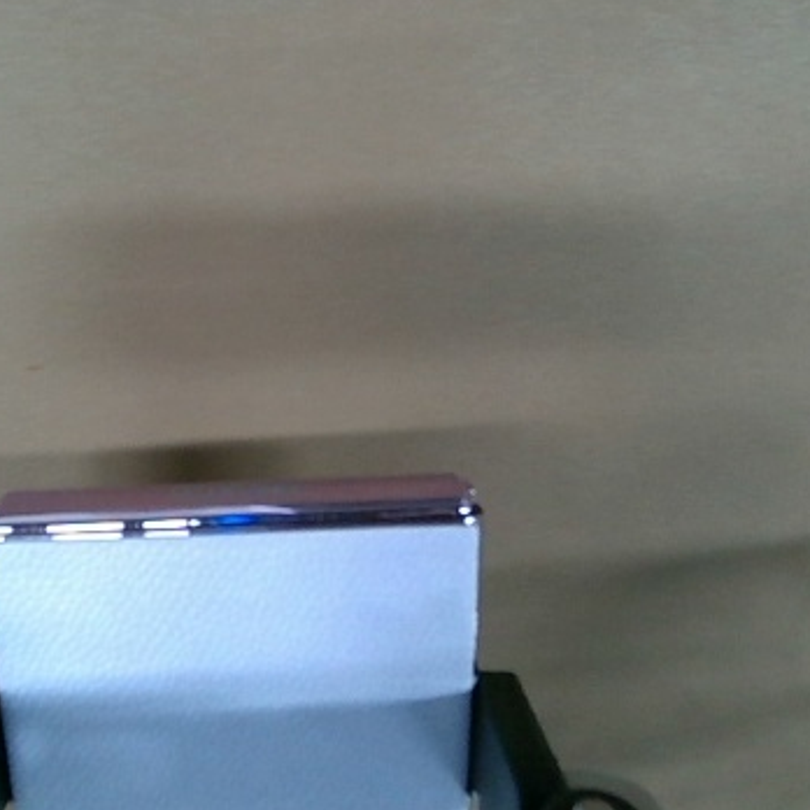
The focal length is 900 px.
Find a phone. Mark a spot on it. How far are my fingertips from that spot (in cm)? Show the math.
Where the fingertips would meet: at (251, 704), depth ~ 16.4 cm
Phone: at (236, 664), depth ~ 13.7 cm
Forward = object depth - fingertip depth = 13.7 - 16.4 = -2.7 cm
Right of the fingertips ~ -0.1 cm
Down from the fingertips ~ -1.6 cm
Total distance = sqrt(forward**2 + right**2 + down**2) = sqrt((-2.7)**2 + (-0.1)**2 + (-1.6)**2) = 3.1 cm
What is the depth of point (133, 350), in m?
0.181
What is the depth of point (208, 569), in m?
0.133
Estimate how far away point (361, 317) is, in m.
0.186
